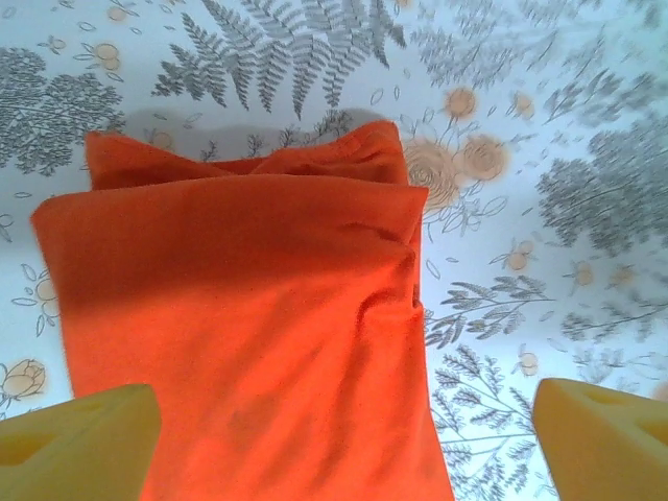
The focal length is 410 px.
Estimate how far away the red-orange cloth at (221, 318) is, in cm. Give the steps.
Physical size ≈ 15.4 cm
Edge pixels: (63, 326), (422, 310)
Size in pixels = √((422 − 63)² + (326 − 310)²) = 359 px
Distance from the camera = focal length × physical size / size in pixels = 410 × 15.4 / 359 = 17.6 cm
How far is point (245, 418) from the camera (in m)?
0.17
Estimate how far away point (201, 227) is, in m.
0.17
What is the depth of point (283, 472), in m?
0.17
